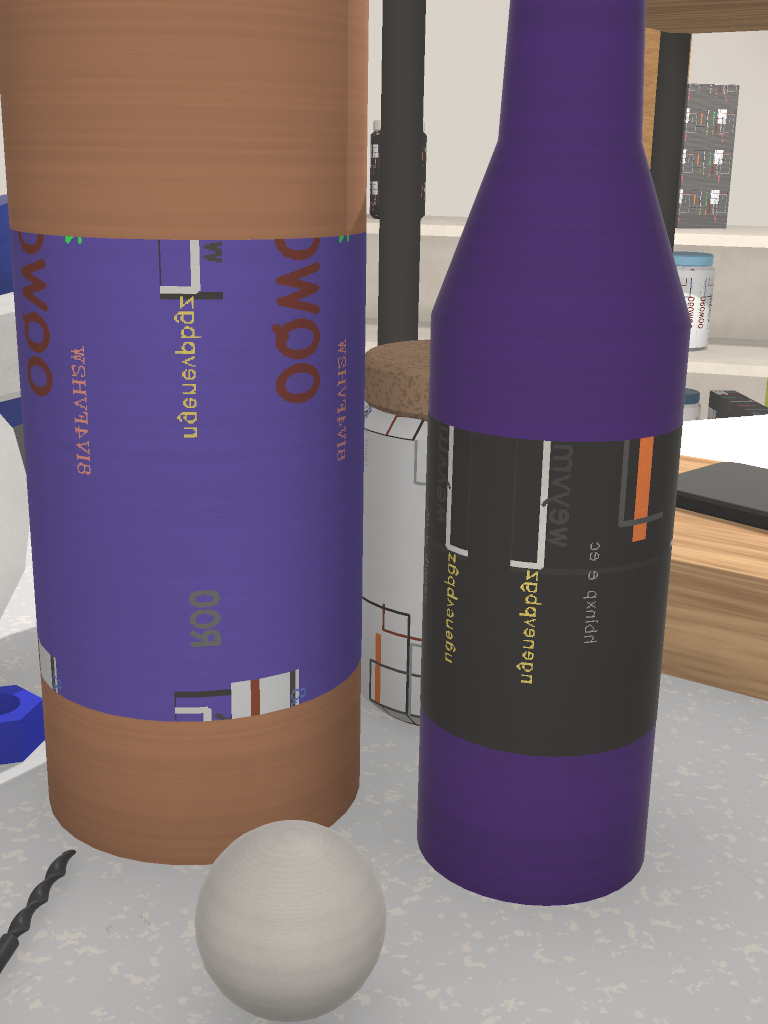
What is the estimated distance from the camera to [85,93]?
0.257m

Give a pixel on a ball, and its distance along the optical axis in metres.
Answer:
(290,921), 0.234 metres

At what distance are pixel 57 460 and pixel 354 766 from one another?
11.8 cm

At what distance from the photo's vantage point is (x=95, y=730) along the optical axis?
30.3cm

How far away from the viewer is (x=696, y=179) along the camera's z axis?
65.77 inches

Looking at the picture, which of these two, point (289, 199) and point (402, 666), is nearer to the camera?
point (289, 199)

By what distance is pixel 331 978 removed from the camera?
0.237 metres

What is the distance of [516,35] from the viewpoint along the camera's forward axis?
259 millimetres

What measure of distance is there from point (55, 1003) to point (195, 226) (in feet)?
0.553

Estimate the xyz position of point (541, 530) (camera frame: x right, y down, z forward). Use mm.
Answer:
(35, 4, 266)

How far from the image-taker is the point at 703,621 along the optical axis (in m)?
0.426

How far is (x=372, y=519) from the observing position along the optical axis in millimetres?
370

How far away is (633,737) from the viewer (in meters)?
0.288

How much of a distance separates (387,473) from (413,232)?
0.122 meters

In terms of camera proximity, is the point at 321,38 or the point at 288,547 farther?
the point at 288,547

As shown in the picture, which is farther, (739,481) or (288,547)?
(739,481)

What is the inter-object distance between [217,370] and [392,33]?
20.6cm

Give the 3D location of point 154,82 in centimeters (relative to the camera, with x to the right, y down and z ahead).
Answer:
(-4.8, -9.0, 25.4)
